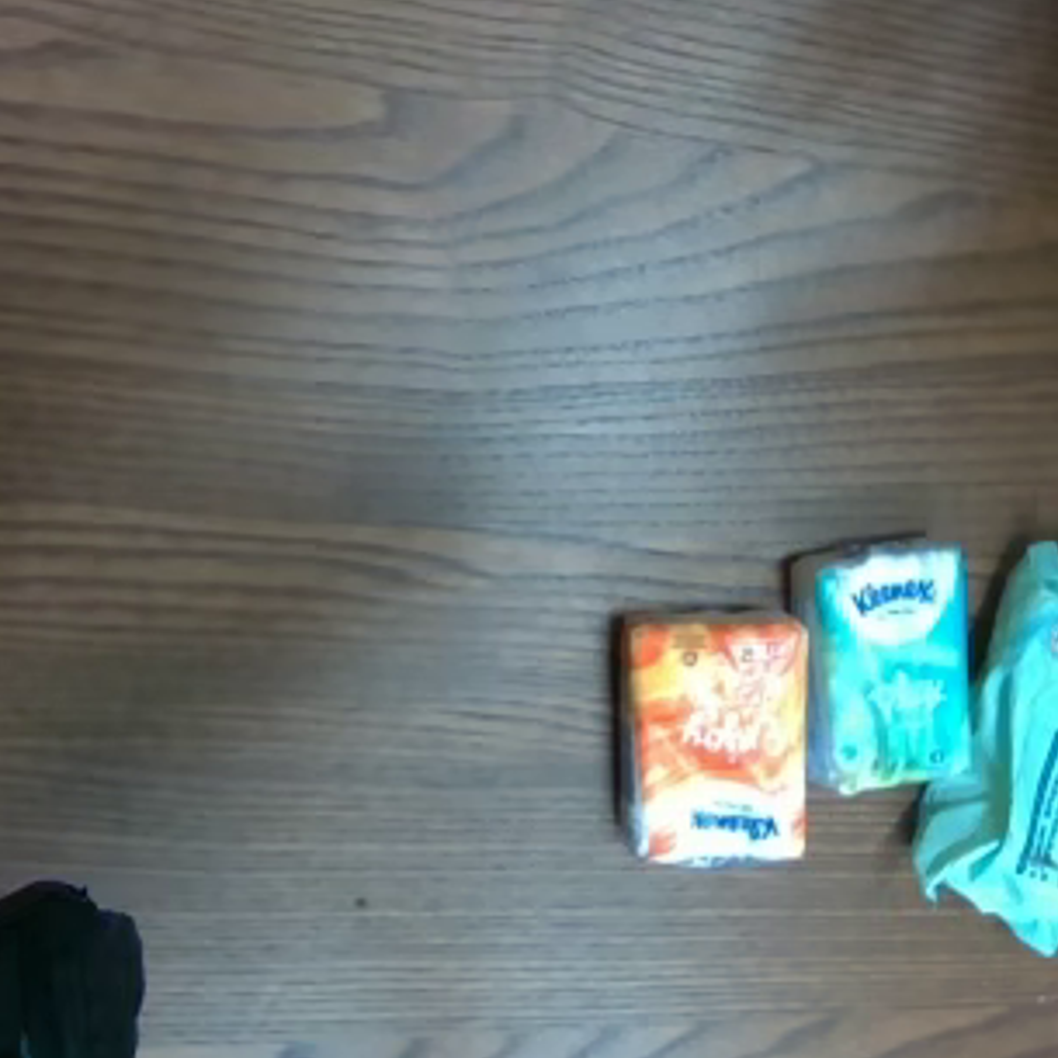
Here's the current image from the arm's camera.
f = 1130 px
Explaining to a person looking back at the camera: is the orange tissue pack at (712, 671) on their left or right relative to the teal tissue pack at (875, 594)?
Answer: Right.
If a wiper moved leftward across the whole photo, which would it pass later, the teal tissue pack at (875, 594) or the orange tissue pack at (712, 671)?
Answer: The orange tissue pack.
